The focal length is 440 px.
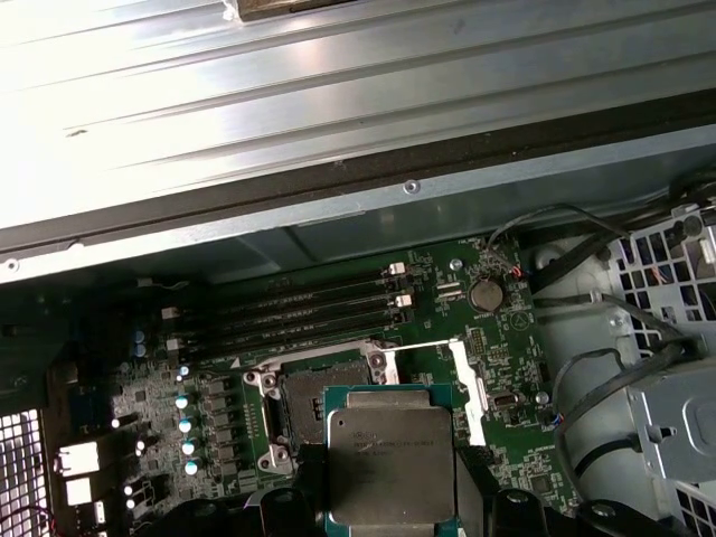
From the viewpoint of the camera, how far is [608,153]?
0.478 feet

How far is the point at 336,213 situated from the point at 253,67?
0.781ft

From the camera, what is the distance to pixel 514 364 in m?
0.284

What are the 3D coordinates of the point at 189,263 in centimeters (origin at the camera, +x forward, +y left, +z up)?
(23.4, 8.9, 0.6)

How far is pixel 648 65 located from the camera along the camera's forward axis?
1.044 feet

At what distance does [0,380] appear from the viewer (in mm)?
219

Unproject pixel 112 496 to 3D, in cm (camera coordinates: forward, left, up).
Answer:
(27.2, 15.3, -13.8)

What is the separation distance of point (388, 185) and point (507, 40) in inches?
9.78

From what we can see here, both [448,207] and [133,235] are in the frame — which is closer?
[133,235]

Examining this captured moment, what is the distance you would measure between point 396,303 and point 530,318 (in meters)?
0.089

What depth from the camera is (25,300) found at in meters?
0.218

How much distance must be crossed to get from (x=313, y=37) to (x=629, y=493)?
38.5 cm

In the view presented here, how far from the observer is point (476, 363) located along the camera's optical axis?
11.23 inches

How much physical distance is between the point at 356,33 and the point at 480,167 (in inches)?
9.36

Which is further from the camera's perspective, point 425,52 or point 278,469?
point 425,52

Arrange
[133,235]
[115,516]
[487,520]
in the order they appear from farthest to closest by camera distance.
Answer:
[115,516] > [133,235] > [487,520]

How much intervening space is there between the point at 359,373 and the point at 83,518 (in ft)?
0.617

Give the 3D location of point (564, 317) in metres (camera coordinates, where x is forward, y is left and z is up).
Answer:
(0.301, -0.141, -0.029)

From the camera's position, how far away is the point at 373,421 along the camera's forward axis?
5.87 inches

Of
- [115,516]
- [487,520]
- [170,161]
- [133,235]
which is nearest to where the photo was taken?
[487,520]

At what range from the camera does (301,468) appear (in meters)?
0.136

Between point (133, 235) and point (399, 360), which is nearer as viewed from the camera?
point (133, 235)

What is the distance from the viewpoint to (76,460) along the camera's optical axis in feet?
0.845
